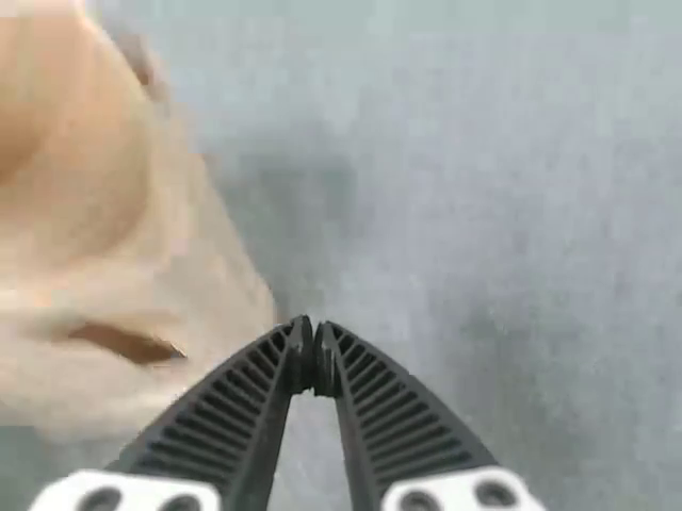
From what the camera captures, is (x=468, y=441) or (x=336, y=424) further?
(x=336, y=424)

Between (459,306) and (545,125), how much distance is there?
142 mm

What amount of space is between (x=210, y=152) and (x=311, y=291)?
0.133 m

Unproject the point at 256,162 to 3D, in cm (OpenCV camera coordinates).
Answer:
(-5.6, -6.2, 33.8)

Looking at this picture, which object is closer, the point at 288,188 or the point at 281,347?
the point at 281,347

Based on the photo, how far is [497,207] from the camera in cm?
30.2

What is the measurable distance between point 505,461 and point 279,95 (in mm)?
282

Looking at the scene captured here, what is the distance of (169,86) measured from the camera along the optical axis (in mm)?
379

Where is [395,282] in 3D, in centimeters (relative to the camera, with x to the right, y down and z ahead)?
(3.6, 1.9, 28.8)

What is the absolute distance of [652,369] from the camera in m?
0.251

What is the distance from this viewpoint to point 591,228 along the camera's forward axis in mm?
289

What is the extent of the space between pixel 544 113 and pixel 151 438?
1.063 ft

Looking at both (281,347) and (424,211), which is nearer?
(281,347)

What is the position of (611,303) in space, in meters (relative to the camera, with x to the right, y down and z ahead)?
(0.152, 0.029, 0.269)

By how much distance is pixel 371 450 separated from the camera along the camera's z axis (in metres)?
0.087

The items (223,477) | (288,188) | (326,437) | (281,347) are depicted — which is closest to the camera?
(223,477)

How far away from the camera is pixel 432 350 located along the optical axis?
0.269m

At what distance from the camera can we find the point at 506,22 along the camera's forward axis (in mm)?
368

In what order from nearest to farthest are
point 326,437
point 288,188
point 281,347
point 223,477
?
point 223,477
point 281,347
point 326,437
point 288,188

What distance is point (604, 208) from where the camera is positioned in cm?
29.4

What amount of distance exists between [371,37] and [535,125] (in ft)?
0.469

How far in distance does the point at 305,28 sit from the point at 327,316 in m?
0.242

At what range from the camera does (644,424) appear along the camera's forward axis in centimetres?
24.1
